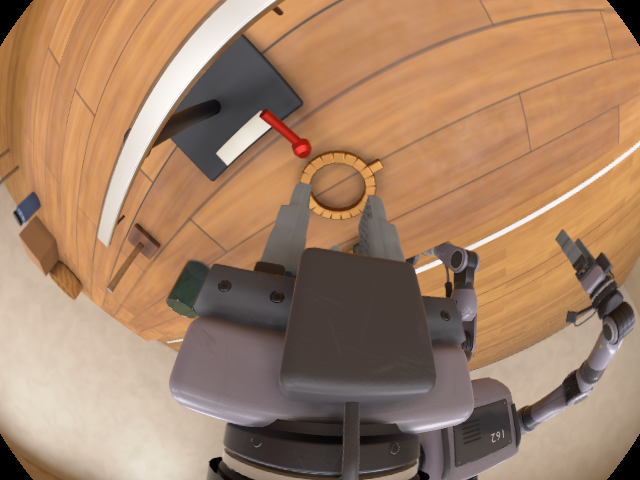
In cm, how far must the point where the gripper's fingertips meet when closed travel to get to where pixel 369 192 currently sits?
15.9

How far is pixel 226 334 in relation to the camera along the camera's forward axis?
56mm

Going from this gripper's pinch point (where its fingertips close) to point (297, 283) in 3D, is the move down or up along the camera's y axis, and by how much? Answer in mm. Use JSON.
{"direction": "down", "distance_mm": 33}

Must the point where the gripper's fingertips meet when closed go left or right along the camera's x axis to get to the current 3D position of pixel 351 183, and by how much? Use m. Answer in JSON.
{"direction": "right", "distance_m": 0.033}

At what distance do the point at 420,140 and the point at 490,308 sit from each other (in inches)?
96.54

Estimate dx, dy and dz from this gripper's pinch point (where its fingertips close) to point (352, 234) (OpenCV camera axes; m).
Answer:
(0.042, 0.015, 0.211)

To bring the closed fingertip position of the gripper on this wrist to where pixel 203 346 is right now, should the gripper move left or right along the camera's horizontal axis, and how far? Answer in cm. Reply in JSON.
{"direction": "left", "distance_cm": 4.3}

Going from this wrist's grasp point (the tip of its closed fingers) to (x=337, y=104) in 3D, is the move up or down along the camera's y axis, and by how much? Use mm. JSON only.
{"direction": "up", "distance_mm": 138}

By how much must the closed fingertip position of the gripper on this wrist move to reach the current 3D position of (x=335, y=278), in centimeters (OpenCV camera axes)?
(-0.8, 3.2, -10.6)

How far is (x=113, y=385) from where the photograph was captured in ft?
7.705

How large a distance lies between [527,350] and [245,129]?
19.274 ft

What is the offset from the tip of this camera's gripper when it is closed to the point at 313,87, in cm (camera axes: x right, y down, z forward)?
(-1.9, -15.5, 6.7)

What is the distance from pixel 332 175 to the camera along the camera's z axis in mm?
301

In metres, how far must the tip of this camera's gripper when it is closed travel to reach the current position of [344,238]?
0.222

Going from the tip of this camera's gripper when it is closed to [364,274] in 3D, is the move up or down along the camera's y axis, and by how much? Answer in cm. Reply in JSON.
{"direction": "down", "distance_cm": 3.2}

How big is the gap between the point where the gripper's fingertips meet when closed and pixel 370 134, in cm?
15.7

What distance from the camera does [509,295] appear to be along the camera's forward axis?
5.500 ft

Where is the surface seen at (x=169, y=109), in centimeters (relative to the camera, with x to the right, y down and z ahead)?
(-8.6, -7.5, 9.3)

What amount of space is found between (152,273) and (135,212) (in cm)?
22.8

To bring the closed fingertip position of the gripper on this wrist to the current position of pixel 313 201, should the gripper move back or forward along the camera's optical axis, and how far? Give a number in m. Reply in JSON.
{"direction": "forward", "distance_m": 0.160}
